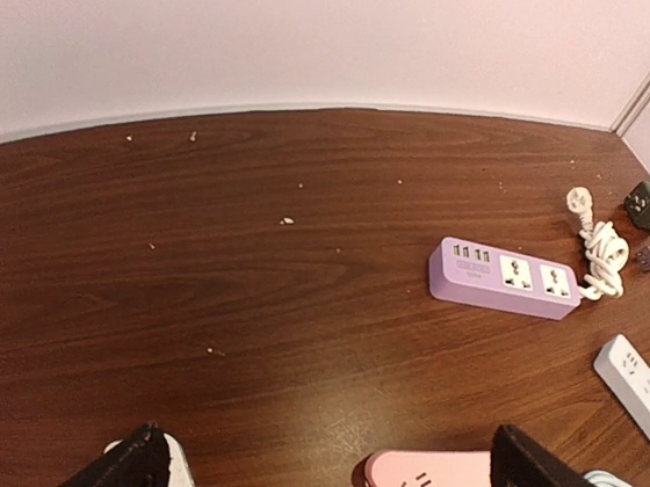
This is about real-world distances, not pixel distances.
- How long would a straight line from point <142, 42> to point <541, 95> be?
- 61.3 centimetres
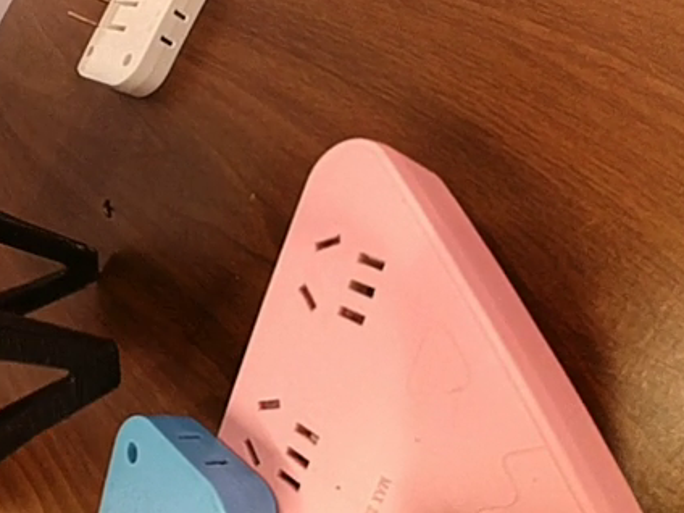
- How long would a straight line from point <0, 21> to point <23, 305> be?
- 28.5 centimetres
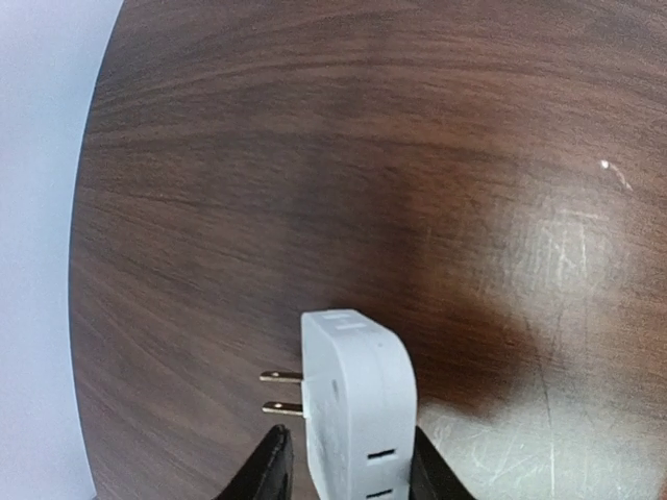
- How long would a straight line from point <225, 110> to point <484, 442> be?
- 16.7 centimetres
